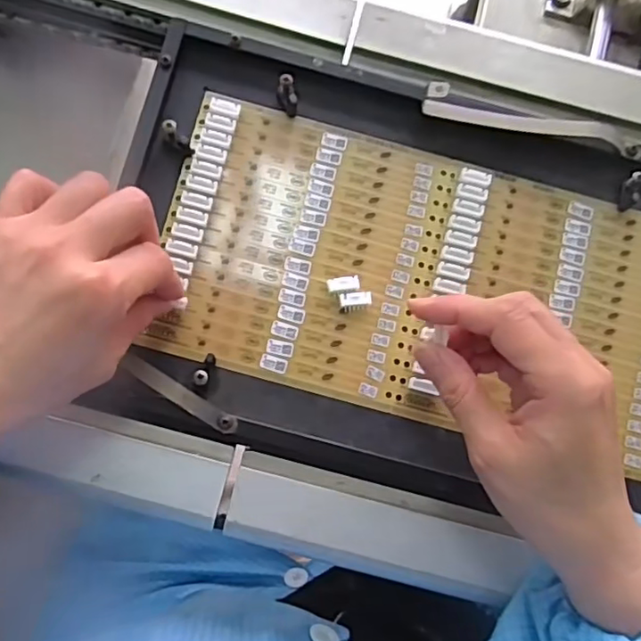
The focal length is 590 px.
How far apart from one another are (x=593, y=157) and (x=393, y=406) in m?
0.20

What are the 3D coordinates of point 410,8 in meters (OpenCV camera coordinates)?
(0.171, -0.603, 1.220)

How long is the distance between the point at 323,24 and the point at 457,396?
24.9 cm

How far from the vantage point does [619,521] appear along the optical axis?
0.26 metres

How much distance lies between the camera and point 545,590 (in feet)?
0.98

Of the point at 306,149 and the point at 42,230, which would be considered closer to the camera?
the point at 42,230

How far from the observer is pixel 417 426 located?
1.111 ft

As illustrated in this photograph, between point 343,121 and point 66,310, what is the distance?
21.5 centimetres

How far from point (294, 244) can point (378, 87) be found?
4.25 inches

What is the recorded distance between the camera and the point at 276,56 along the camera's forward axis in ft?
1.21

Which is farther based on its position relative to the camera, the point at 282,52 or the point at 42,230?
the point at 282,52

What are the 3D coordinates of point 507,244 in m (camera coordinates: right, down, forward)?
(0.111, -0.044, 0.368)

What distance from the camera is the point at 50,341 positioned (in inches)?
9.42

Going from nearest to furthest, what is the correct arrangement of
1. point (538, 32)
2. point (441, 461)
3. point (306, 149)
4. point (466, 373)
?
point (466, 373), point (441, 461), point (306, 149), point (538, 32)

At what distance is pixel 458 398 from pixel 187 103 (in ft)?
0.78

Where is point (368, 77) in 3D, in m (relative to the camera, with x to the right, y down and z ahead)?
(0.028, -0.144, 0.369)

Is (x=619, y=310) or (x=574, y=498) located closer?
(x=574, y=498)

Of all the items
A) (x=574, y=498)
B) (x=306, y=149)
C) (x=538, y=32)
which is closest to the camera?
(x=574, y=498)

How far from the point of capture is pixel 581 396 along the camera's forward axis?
248 millimetres

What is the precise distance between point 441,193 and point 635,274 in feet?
0.41

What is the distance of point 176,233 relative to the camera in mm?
340

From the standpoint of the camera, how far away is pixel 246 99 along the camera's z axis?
14.56 inches

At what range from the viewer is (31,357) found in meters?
0.24
